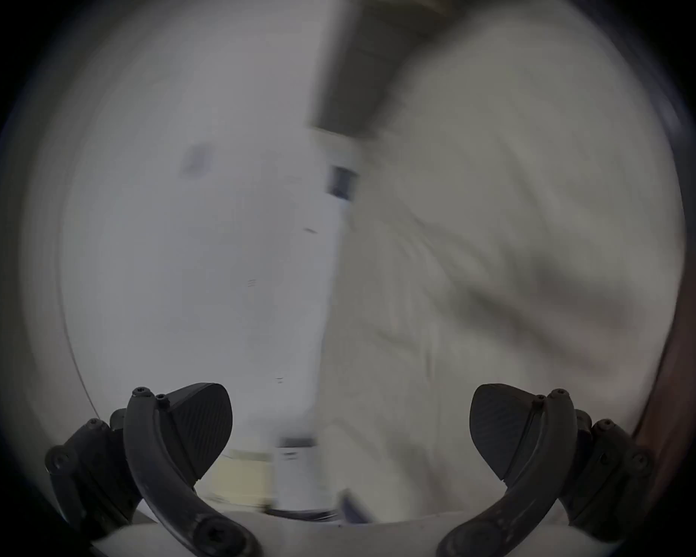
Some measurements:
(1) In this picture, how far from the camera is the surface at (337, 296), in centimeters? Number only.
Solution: 90.9
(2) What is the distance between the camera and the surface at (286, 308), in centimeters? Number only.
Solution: 119.8
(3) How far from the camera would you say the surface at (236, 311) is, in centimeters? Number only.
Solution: 112.1
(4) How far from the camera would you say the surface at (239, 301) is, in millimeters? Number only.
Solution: 1118
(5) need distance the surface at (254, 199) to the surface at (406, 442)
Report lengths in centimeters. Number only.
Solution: 121.6
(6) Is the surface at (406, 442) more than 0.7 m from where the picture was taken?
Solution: No.
